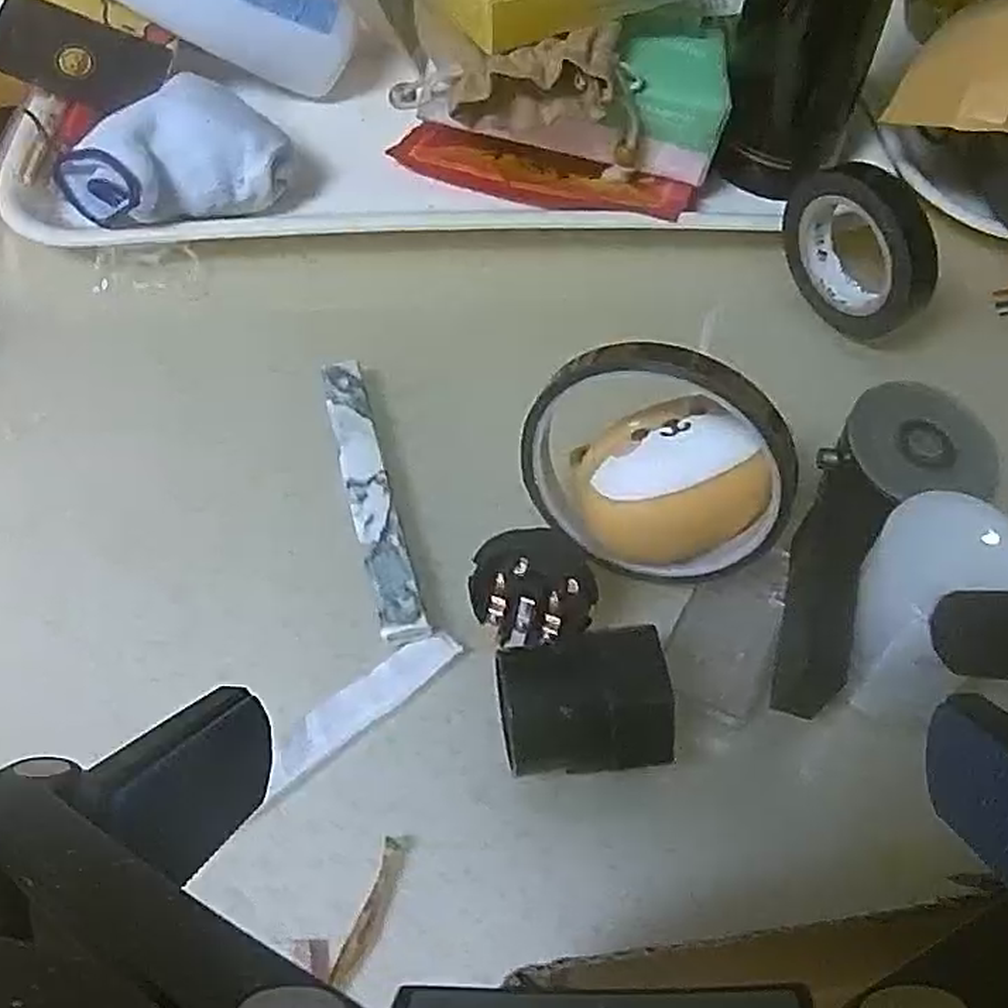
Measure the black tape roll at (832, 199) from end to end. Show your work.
True size ≈ 7.2 cm
Opposite edges: (833, 167), (889, 333)
Size in pixels = √((889 - 833)² + (333 - 167)²) = 175 px
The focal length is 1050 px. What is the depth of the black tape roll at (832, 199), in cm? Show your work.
Distance = focal length × true size / size in pixels = 1050 × 7.2 / 175 = 43.2 cm
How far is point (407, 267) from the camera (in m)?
0.435
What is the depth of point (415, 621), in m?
0.323
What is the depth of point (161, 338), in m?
0.395
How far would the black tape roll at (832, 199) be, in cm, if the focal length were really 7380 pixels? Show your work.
Distance = focal length × true size / size in pixels = 7380 × 7.2 / 175 = 303.6 cm
